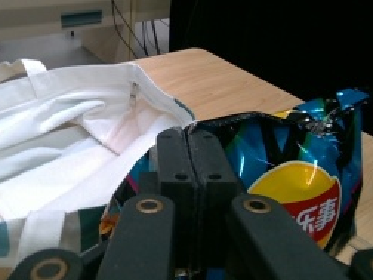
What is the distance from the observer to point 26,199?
12.49 inches

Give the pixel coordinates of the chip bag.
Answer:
[296, 181]

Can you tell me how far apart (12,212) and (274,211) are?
0.30m

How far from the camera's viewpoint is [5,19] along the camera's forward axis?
126.2cm

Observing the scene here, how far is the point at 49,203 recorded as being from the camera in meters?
0.30

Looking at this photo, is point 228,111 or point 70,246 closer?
point 70,246

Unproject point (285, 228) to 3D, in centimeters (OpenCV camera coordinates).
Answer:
(1.9, 1.8, 6.7)

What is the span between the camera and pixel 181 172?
0.283 ft

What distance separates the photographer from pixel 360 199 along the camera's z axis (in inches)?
16.21

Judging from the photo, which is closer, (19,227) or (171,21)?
(19,227)

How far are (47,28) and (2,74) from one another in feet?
3.54

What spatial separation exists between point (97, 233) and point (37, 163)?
0.17m

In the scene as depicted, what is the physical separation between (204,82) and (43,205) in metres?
0.39

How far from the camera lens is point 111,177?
0.30m

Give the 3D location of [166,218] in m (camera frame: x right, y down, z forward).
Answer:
(-0.004, 0.016, 0.068)

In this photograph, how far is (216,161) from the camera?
0.305 ft

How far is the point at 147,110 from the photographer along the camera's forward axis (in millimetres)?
410

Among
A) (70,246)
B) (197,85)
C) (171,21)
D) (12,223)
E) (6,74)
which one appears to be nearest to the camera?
(12,223)
